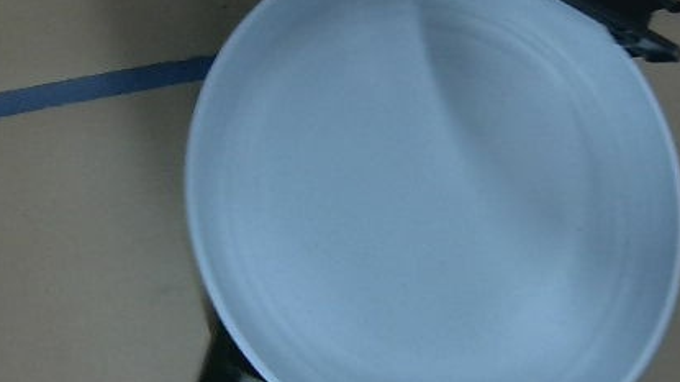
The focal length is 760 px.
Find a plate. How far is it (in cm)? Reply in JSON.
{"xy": [435, 202], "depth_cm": 32.5}
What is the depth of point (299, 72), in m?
0.30
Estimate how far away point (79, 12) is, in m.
0.31
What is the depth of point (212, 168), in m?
0.28
